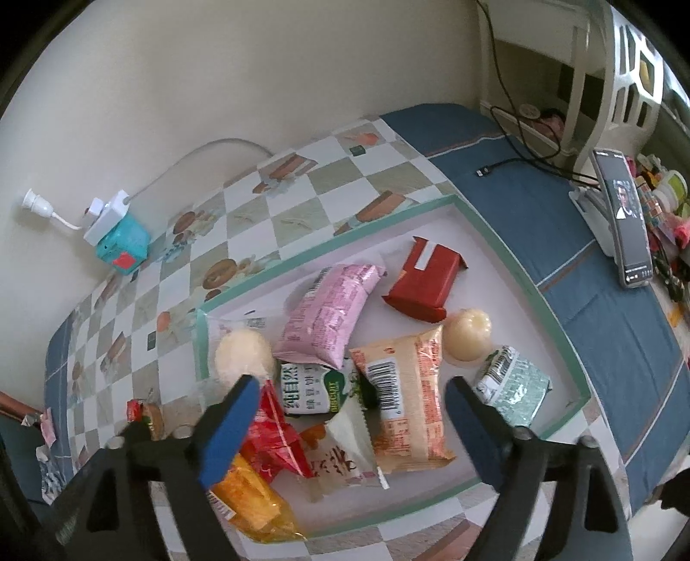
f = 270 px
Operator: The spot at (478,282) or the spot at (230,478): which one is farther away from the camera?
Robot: The spot at (478,282)
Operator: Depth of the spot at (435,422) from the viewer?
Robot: 149 mm
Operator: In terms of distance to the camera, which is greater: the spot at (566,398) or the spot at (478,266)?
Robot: The spot at (478,266)
